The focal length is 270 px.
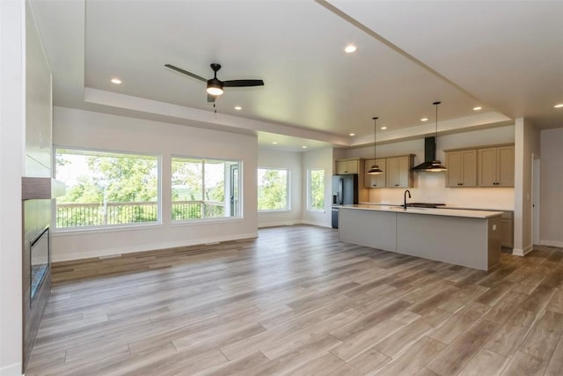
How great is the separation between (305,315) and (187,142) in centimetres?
479

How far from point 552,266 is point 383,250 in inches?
107

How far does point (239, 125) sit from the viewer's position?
20.7 feet

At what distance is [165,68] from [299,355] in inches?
151

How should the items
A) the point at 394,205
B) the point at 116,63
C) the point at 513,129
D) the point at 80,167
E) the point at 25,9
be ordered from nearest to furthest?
the point at 25,9 → the point at 116,63 → the point at 80,167 → the point at 513,129 → the point at 394,205

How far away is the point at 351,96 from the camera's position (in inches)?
189

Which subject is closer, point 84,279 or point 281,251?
point 84,279

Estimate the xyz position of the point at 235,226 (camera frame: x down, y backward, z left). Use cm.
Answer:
(101, -702, 121)

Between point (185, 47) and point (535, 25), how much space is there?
137 inches

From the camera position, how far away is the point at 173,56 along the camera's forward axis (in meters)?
3.40

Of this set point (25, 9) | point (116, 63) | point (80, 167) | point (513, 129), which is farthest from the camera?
point (513, 129)

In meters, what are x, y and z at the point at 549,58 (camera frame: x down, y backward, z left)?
(-1.42, -2.94, -2.94)

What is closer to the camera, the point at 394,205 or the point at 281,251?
the point at 281,251

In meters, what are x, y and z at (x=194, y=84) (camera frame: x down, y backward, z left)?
(-1.67, -4.34, 1.40)

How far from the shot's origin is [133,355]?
218 centimetres

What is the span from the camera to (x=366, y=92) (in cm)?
464

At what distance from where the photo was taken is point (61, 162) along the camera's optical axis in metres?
5.00

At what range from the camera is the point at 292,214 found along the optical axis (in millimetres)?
10078

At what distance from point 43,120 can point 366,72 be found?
158 inches

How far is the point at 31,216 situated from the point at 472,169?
7928mm

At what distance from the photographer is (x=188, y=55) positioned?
132 inches

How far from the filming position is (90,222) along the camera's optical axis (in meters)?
5.32
